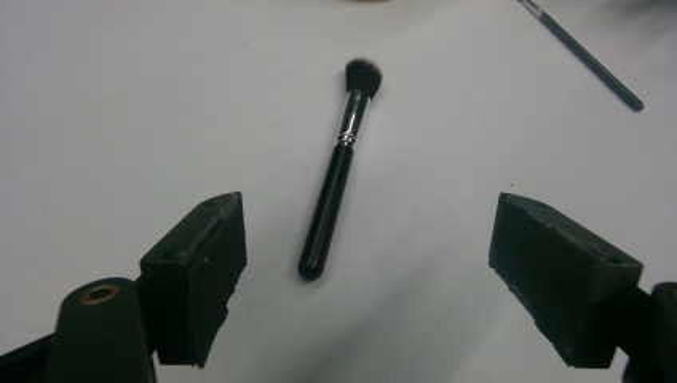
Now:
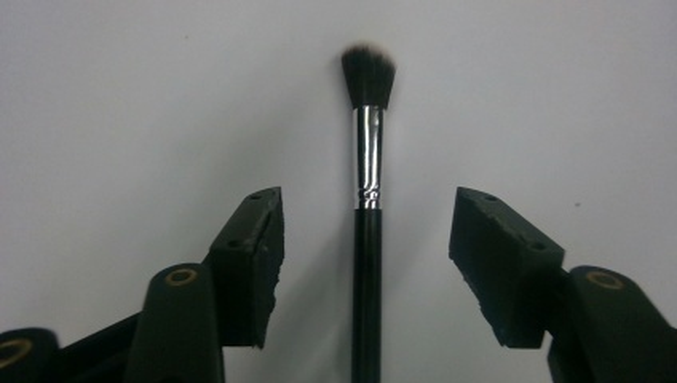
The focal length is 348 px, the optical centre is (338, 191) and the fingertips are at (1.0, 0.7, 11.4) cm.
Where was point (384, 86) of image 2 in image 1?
[371, 82]
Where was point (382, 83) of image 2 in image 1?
[371, 80]
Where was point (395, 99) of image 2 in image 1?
[379, 97]
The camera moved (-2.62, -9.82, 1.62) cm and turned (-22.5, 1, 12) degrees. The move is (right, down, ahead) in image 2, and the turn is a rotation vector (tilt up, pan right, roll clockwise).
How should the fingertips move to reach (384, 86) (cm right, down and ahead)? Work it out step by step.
Same point in image 1: (371, 82)
Lens distortion: small
Corrected for the turn = (371, 82) rotated by (22.5, -1, -12) degrees = (326, -104)
Disparity in y = -104 - 86 = -190 px
Pixels from centre = -104 - 191 = -295 px
Depth = (focal length * move down - pixels from centre * move ahead) / disparity = (348 * (-9.82) - (-295) * 1.62) / (-190) = (-3417.36 - (-477.9)) / (-190) = -2939.46 / (-190) = 15.5 cm
Right of the camera = (x - centre x) * depth / focal length = (384 - 338) * 15.5 / 348 = 2.0 cm
Down from the camera = (y - centre y) * depth / focal length = (86 - 191) * 15.5 / 348 = -4.7 cm
From the fingertips = (right, down, depth) - fingertips = (2.0, -4.7, 15.5) - (1.0, 0.7, 11.4) = (1.0, -5.4, 4.1) cm
Would the fingertips close on that exact spot? no
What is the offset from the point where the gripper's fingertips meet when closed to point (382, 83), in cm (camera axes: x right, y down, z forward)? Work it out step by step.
Same point in image 1: (371, 80)
Lens distortion: small
Corrected for the turn = (371, 80) rotated by (22.5, -1, -12) degrees = (326, -107)
Disparity in y = -107 - 83 = -190 px
Pixels from centre = -107 - 191 = -298 px
Depth = (focal length * move down - pixels from centre * move ahead) / disparity = (348 * (-9.82) - (-298) * 1.62) / (-190) = (-3417.36 - (-482.76)) / (-190) = -2934.6 / (-190) = 15.4 cm
Right of the camera = (x - centre x) * depth / focal length = (382 - 338) * 15.4 / 348 = 1.9 cm
Down from the camera = (y - centre y) * depth / focal length = (83 - 191) * 15.4 / 348 = -4.8 cm
From the fingertips = (right, down, depth) - fingertips = (1.9, -4.8, 15.4) - (1.0, 0.7, 11.4) = (0.9, -5.5, 4.0) cm
Would the fingertips close on that exact spot? no
